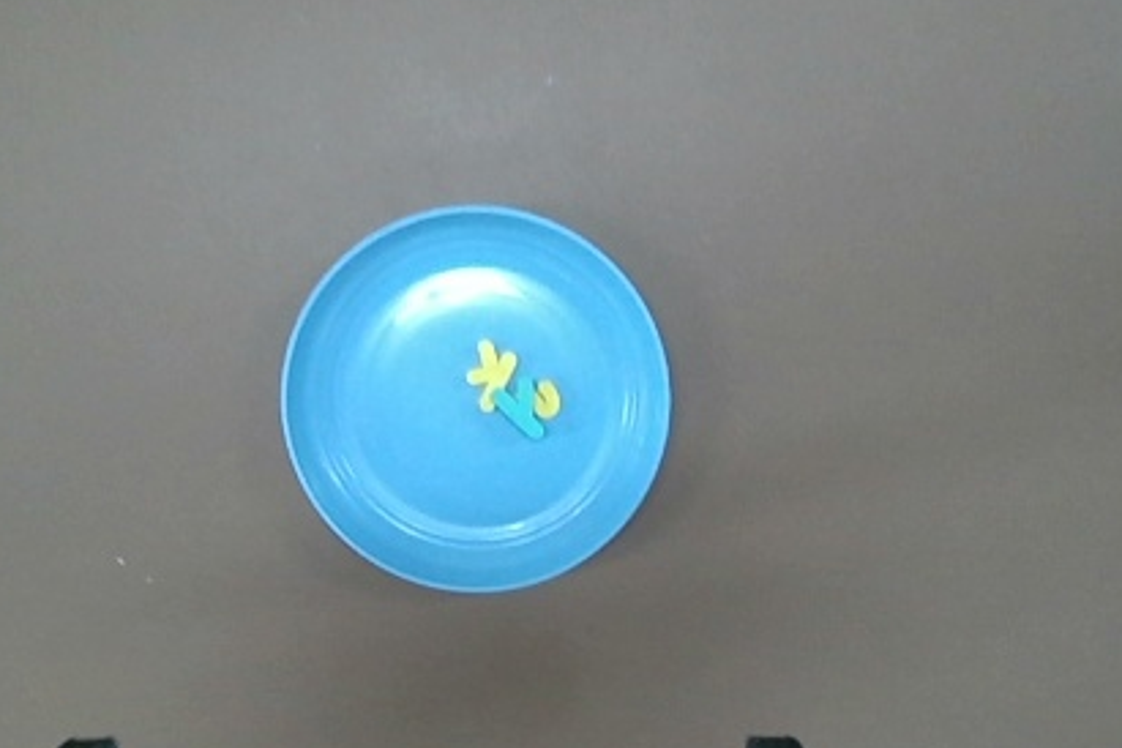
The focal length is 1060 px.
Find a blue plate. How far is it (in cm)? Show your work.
Location: (473, 375)
Edge pixels: (282, 399), (670, 399)
Span in the image = 670 − 282 = 388 px
Actual span ≈ 19.8 cm
Distance = focal length × actual span / span in the image = 1060 × 19.8 / 388 = 54.1 cm
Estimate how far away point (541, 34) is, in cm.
54.9
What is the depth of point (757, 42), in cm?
54.9
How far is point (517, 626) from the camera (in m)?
0.572
